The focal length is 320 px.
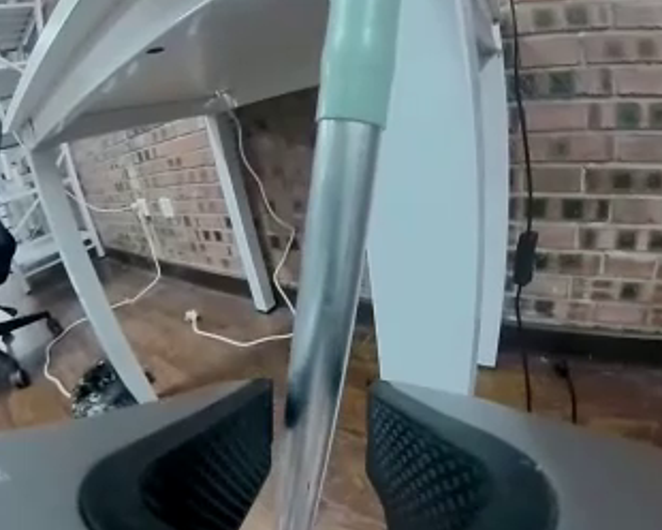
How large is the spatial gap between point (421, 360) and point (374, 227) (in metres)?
0.076

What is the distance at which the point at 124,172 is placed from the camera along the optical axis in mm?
1398

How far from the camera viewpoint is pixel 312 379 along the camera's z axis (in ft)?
0.334

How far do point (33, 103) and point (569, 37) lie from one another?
904 millimetres

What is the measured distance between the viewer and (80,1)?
0.485 feet

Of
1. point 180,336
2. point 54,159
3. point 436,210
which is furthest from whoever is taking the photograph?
point 180,336

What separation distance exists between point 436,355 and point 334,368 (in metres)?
0.079

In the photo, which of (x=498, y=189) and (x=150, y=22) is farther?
(x=498, y=189)

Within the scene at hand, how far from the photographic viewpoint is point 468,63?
0.304ft

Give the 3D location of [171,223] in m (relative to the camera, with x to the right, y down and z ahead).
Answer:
(-0.711, -0.176, 1.335)

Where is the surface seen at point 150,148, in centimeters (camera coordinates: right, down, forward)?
(-76.9, -48.2, 119.4)

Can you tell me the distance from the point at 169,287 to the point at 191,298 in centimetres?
20.3

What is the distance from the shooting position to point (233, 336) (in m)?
1.026

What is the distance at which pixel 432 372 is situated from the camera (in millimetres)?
166

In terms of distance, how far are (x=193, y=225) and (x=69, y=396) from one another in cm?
76.8

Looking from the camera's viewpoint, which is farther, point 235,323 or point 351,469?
point 235,323

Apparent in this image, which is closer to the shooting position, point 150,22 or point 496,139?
point 150,22

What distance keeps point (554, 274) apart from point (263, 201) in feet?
2.658

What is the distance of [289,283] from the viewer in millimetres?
1086

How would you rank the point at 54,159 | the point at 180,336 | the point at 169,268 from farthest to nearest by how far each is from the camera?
1. the point at 169,268
2. the point at 180,336
3. the point at 54,159

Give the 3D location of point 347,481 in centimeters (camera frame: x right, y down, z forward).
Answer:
(3.2, 40.8, 55.7)

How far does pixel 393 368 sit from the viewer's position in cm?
17.6

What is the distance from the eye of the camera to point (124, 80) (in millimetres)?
250
